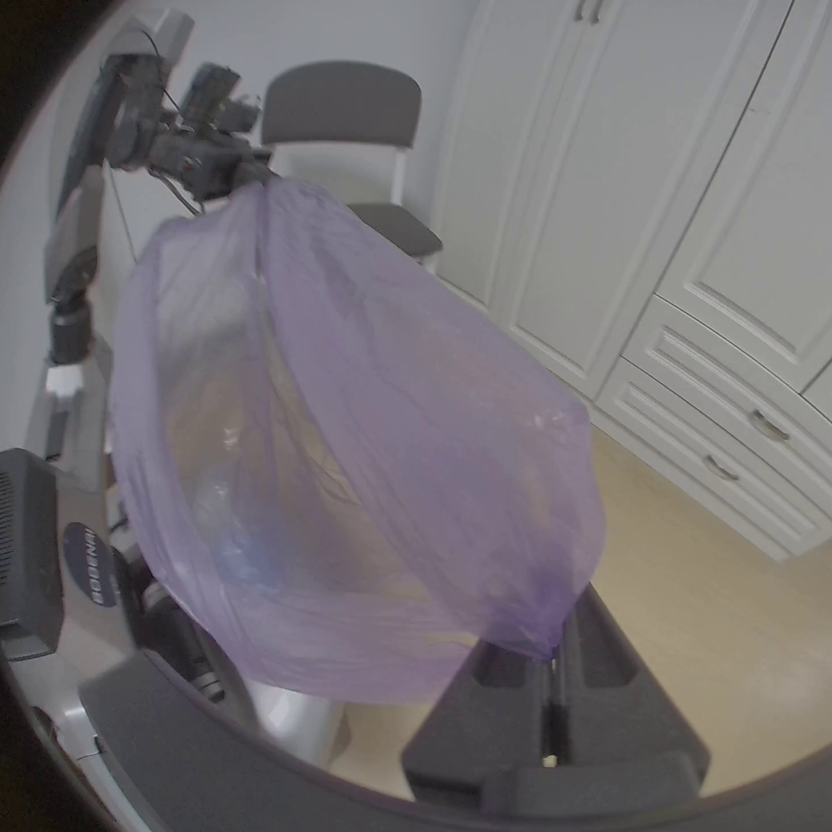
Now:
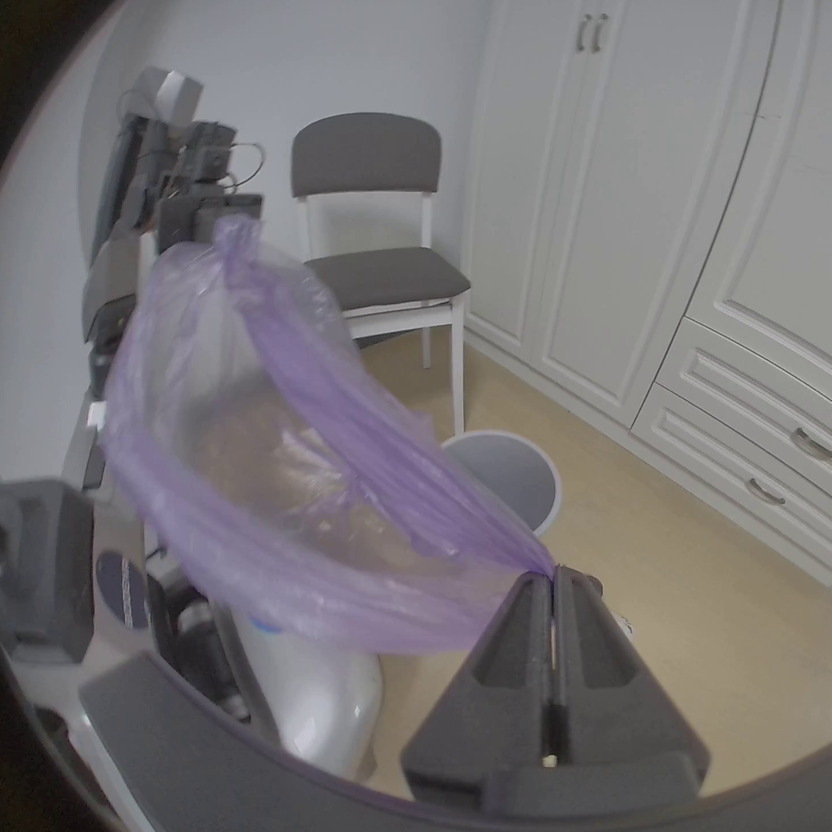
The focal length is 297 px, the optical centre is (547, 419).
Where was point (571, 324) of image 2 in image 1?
[540, 293]
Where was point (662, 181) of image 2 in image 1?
[647, 158]
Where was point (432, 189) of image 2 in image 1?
[408, 144]
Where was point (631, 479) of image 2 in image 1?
[592, 450]
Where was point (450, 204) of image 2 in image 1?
[423, 162]
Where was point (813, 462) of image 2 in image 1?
[769, 443]
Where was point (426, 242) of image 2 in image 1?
[396, 198]
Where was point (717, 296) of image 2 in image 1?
[688, 277]
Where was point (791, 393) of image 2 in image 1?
[751, 376]
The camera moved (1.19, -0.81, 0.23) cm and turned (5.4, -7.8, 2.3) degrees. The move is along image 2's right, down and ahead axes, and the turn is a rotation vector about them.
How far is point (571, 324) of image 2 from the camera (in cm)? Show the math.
Match in image 1: (540, 293)
Lens distortion: small
Corrected for the turn = (540, 293) rotated by (-5.4, 7.8, -2.3) degrees = (576, 324)
Parallax in x = 576 - 571 = 5 px, too small to triangulate
Depth by eye ≈ 81.9 cm
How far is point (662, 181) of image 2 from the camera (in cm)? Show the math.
Match in image 1: (647, 158)
Lens distortion: too large to triangulate
Depth by eye ≈ 48.9 cm
